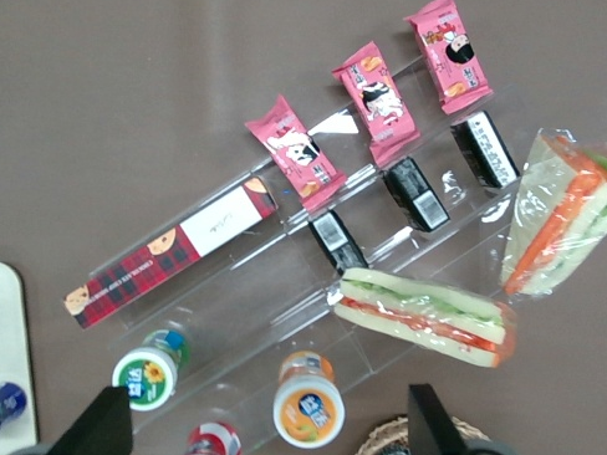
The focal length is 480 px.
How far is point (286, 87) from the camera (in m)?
0.590
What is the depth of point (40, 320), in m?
0.598
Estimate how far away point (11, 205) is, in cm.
59.1
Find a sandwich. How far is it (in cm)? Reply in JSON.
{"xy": [457, 323], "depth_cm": 37.4}
